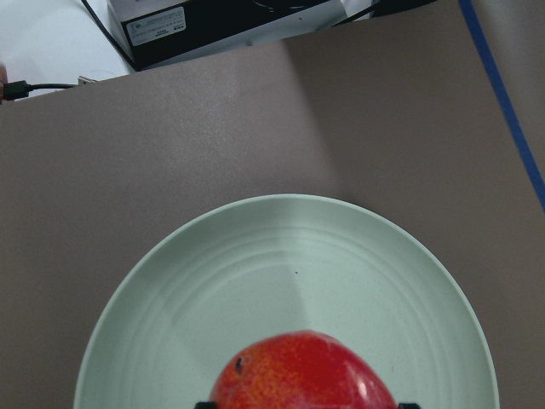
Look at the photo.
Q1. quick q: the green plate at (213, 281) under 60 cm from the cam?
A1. yes

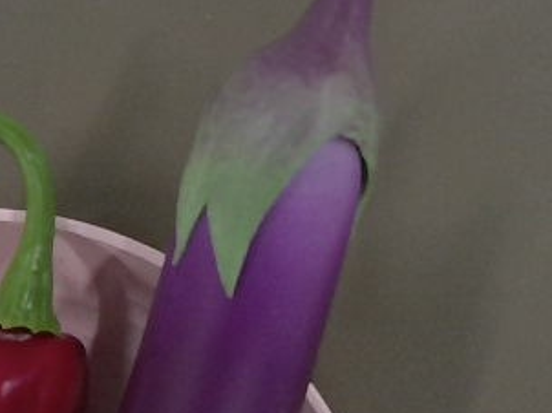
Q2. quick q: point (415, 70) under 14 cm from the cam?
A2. no

